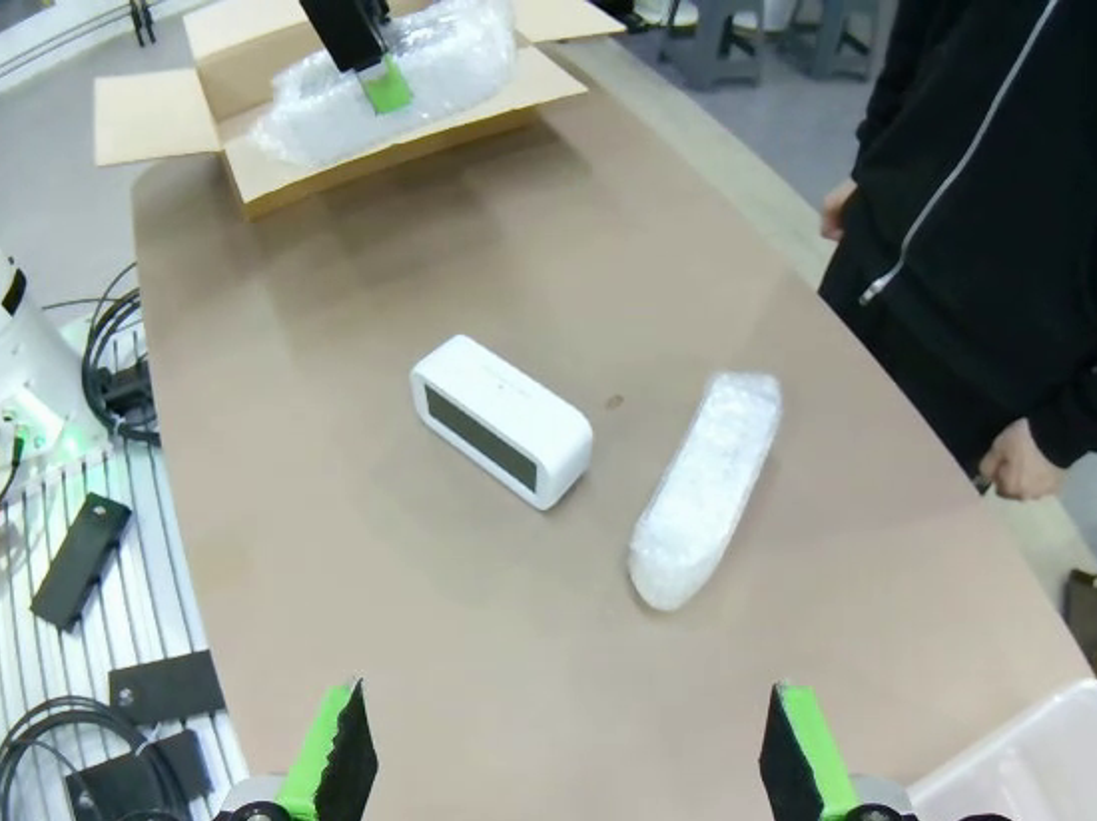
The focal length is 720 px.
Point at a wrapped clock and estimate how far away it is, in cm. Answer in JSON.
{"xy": [707, 489], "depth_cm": 44.2}
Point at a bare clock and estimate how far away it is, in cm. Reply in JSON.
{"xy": [499, 419], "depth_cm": 48.0}
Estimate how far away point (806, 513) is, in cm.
52.0
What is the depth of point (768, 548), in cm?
50.6
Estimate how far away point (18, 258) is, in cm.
205.6
